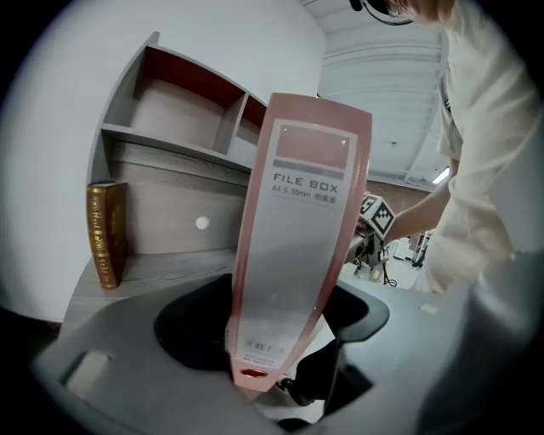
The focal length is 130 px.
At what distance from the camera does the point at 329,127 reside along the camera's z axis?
0.062 m

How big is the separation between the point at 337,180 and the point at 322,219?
0.024m

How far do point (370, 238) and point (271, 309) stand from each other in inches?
10.43

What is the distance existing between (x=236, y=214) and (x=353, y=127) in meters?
0.525

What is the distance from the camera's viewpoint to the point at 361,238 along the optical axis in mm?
239

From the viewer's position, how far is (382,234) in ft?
0.734

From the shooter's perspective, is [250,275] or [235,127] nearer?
[250,275]

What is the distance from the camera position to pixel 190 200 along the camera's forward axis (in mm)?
388

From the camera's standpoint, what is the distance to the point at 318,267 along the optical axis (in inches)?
2.83

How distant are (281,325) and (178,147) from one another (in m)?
0.374

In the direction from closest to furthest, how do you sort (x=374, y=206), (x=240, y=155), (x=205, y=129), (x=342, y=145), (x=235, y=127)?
(x=342, y=145) < (x=374, y=206) < (x=235, y=127) < (x=205, y=129) < (x=240, y=155)

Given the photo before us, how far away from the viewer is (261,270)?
0.076m

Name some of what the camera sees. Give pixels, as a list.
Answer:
- brown book [106, 234]

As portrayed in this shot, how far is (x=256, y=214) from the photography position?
74 millimetres

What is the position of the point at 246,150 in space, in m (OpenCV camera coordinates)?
(-0.111, -0.259, 0.487)

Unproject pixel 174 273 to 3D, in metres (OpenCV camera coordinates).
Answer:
(-0.280, 0.170, 0.289)

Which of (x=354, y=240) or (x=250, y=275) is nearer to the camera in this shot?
(x=250, y=275)

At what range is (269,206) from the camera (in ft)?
0.236
